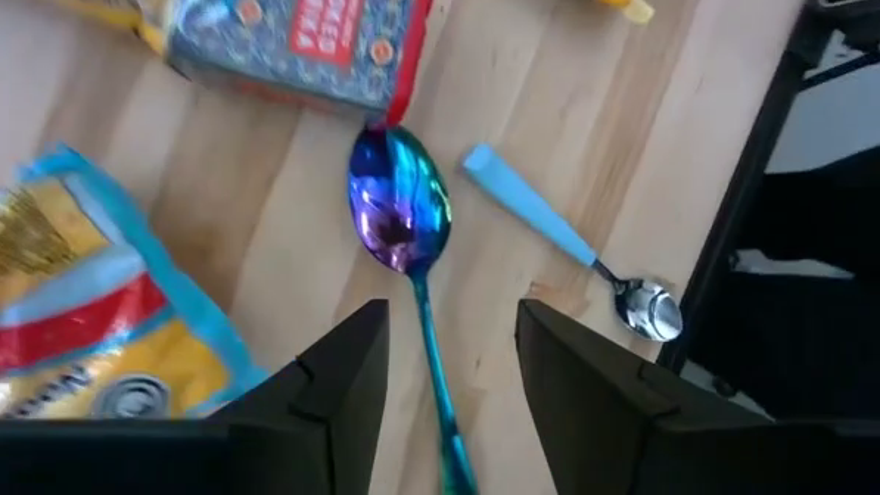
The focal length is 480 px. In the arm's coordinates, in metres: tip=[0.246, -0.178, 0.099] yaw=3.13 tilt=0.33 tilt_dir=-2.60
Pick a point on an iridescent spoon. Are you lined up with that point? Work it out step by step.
Iridescent spoon: pixel (398, 218)
Going straight down, the gripper lands at: (376, 242)
Gap right in the image: about 0.009 m
Gap up in the image: about 0.010 m
Image right, in the arm's axes = (cos(yaw), sin(yaw)) = (cos(3.13), sin(3.13)) = (-1.000, 0.012)
Image up, in the arm's axes = (-sin(yaw), cos(yaw)) = (-0.012, -1.000)
Move = gap right * image right + gap up * image up = 0.009 * (-1.000, 0.012) + 0.010 * (-0.012, -1.000) = (-0.009, -0.010) m
New position = tip + move = (0.246, -0.178) + (-0.009, -0.010) = (0.237, -0.188) m
Distance to move = sqrt((-0.009)^2 + (-0.010)^2) = 0.013 m
Lined up (within 0.02 m)? 0.013 < 0.02, so yes
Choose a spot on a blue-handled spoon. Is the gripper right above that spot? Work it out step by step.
Blue-handled spoon: pixel (557, 237)
Going straight down, the gripper lands at: (376, 242)
Gap right in the image: about 0.093 m
Gap up in the image: about -0.005 m
Image right, in the arm's axes = (cos(yaw), sin(yaw)) = (cos(3.13), sin(3.13)) = (-1.000, 0.012)
Image up, in the arm's axes = (-sin(yaw), cos(yaw)) = (-0.012, -1.000)
Move = gap right * image right + gap up * image up = 0.093 * (-1.000, 0.012) + (-0.005) * (-0.012, -1.000) = (-0.093, 0.006) m
New position = tip + move = (0.246, -0.178) + (-0.093, 0.006) = (0.153, -0.172) m
Distance to move = sqrt((-0.093)^2 + 0.006^2) = 0.093 m
Lined up (within 0.02 m)? 0.093 >= 0.02, so no
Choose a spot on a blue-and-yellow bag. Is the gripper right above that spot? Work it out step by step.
Blue-and-yellow bag: pixel (58, 304)
Going straight down, the gripper lands at: (376, 242)
Gap right in the image: about -0.108 m
Gap up in the image: about -0.009 m
Image right, in the arm's axes = (cos(yaw), sin(yaw)) = (cos(3.13), sin(3.13)) = (-1.000, 0.012)
Image up, in the arm's axes = (-sin(yaw), cos(yaw)) = (-0.012, -1.000)
Move = gap right * image right + gap up * image up = -0.108 * (-1.000, 0.012) + (-0.009) * (-0.012, -1.000) = (0.108, 0.008) m
New position = tip + move = (0.246, -0.178) + (0.108, 0.008) = (0.354, -0.170) m
Distance to move = sqrt(0.108^2 + 0.008^2) = 0.108 m
Lined up (within 0.02 m)? 0.108 >= 0.02, so no
